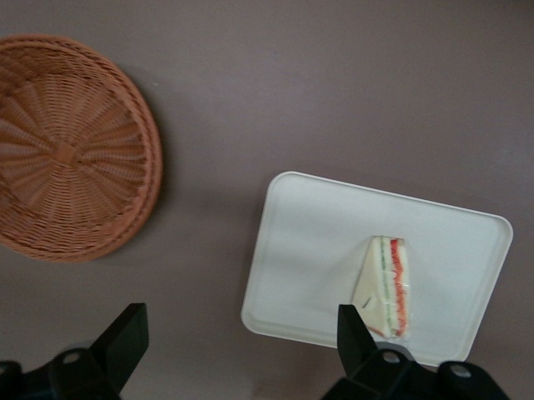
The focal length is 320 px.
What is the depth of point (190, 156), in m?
0.470
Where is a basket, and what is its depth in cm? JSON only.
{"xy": [80, 149], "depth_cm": 45.5}
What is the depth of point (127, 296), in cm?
51.5
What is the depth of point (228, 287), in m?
0.512
